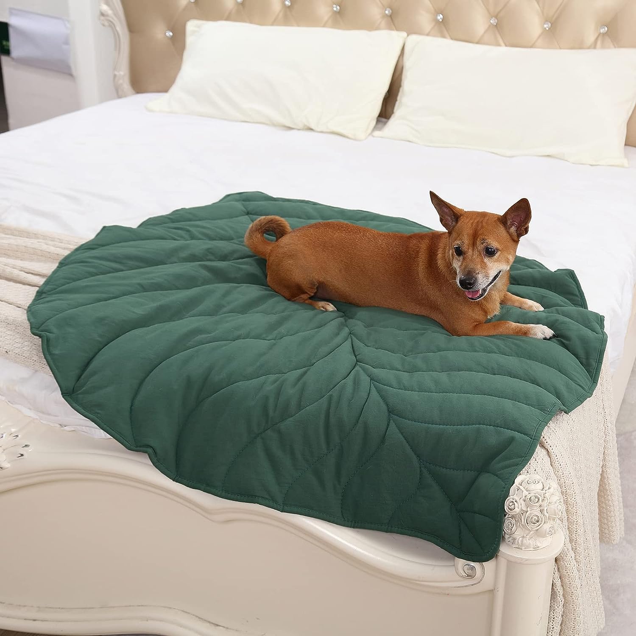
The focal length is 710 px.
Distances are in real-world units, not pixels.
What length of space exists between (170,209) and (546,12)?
1.54 meters

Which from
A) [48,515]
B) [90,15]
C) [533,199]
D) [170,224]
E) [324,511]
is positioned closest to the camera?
[324,511]

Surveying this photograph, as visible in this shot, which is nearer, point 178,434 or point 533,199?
point 178,434

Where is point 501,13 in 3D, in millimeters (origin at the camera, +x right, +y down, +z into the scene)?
(652, -1083, 2529)

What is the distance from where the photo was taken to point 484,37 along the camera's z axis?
8.46ft

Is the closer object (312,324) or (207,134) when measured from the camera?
(312,324)

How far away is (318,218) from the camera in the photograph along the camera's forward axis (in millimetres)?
1687

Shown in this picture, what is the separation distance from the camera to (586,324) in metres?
1.28

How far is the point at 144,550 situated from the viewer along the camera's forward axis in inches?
46.7

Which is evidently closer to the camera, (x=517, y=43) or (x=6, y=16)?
(x=517, y=43)

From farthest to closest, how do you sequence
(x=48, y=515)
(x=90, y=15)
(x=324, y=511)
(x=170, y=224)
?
(x=90, y=15), (x=170, y=224), (x=48, y=515), (x=324, y=511)

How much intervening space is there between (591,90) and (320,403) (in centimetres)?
171

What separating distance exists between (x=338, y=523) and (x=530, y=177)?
143cm

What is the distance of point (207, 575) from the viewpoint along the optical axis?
117 cm

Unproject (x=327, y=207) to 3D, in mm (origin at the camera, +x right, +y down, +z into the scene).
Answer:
(24, -268, 1731)

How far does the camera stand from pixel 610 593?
5.06ft

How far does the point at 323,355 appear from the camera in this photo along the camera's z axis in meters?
1.14

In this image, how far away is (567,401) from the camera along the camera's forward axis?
1.08 metres

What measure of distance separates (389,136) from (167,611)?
1.74m

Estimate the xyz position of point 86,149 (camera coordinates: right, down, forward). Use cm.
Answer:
(-74, -54, 228)

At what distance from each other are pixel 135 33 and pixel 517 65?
65.9 inches

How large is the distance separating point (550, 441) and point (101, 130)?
6.56 ft

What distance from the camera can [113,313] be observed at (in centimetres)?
120
